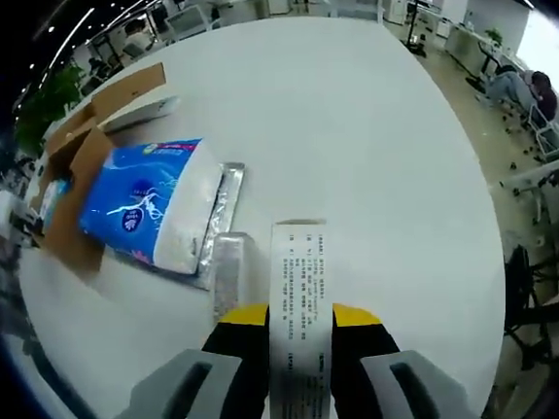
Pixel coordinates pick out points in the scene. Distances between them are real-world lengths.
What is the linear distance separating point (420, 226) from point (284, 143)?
15.4cm

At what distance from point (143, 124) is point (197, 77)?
0.140m

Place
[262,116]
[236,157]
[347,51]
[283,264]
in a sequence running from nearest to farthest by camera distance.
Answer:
[283,264]
[236,157]
[262,116]
[347,51]

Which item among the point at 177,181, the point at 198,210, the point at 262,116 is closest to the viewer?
the point at 177,181

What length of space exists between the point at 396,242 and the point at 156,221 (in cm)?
17.6

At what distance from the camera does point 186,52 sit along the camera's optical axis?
437 mm

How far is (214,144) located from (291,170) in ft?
0.324

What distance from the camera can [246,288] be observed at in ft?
0.407

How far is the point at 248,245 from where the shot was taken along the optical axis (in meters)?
0.134

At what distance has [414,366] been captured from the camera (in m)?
0.042

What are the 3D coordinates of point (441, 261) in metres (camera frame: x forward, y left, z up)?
(0.131, -0.138, -0.045)

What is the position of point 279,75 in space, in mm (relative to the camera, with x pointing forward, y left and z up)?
(270, 3, 209)

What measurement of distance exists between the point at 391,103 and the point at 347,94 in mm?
61

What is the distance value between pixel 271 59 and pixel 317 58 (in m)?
0.083

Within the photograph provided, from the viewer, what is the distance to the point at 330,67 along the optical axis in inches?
10.57

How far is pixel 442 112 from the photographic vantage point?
20.4 centimetres

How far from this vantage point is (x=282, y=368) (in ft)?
0.241

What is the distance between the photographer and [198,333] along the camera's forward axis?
138 millimetres

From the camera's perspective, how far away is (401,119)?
202 mm

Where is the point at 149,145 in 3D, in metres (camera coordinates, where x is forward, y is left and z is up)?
(0.146, 0.113, 0.056)

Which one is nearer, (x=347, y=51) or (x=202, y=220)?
(x=202, y=220)

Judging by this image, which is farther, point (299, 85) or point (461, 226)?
point (299, 85)

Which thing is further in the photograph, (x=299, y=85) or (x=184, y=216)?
(x=299, y=85)
